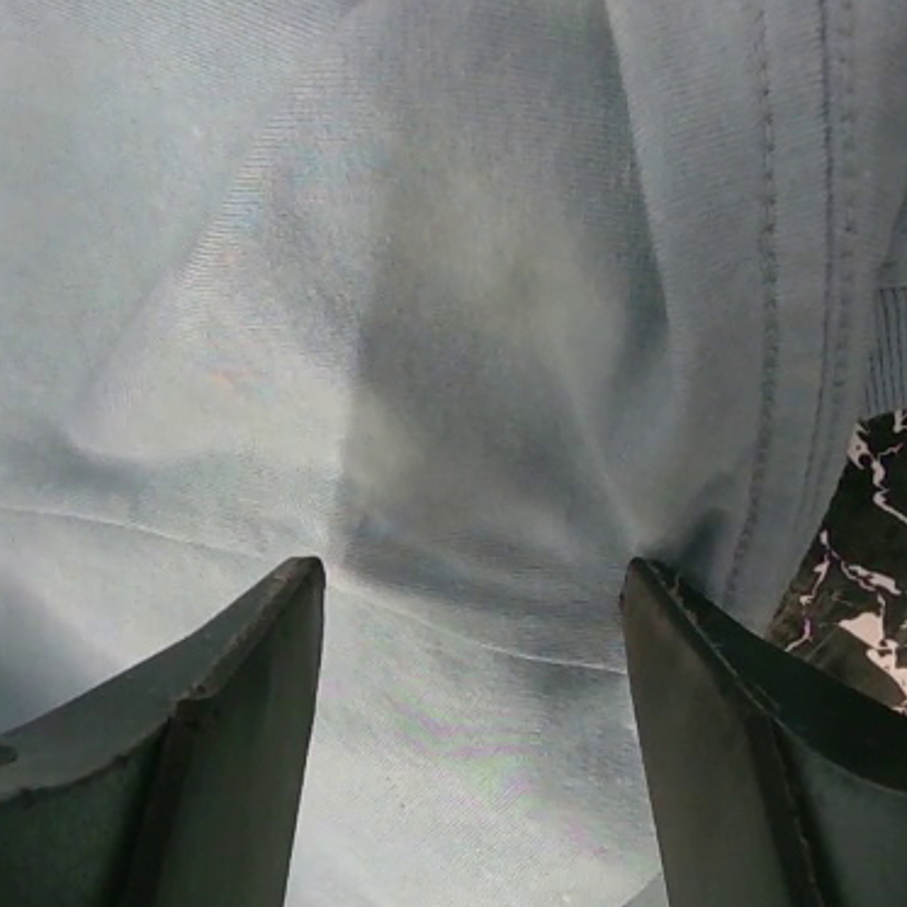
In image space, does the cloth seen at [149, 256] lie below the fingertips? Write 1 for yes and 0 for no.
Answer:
0
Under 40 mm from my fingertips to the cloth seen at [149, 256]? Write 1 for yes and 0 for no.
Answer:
0
